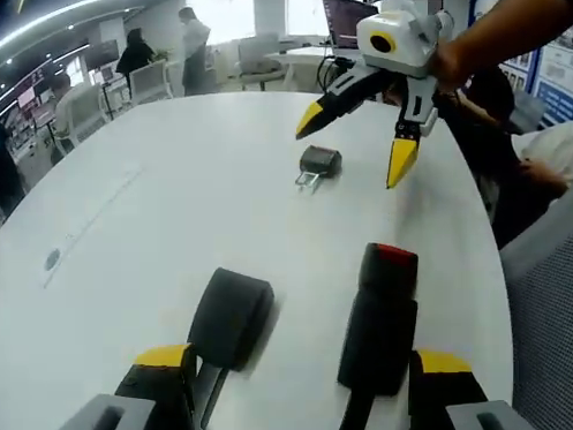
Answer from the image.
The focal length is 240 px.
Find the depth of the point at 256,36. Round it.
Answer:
approx. 2.64 metres
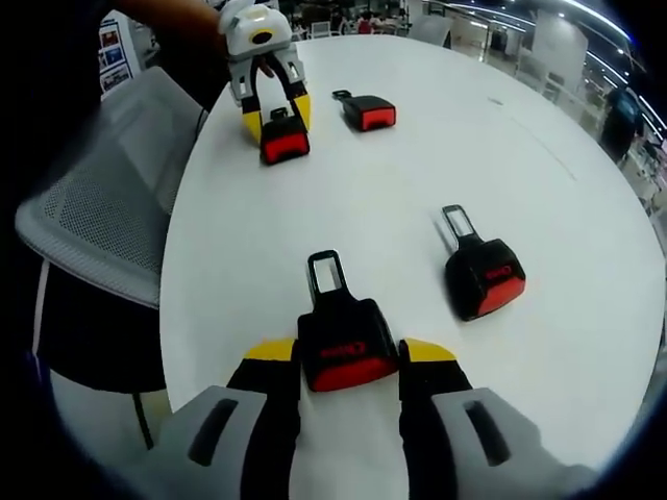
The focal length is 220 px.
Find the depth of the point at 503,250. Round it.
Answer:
approx. 0.12 metres
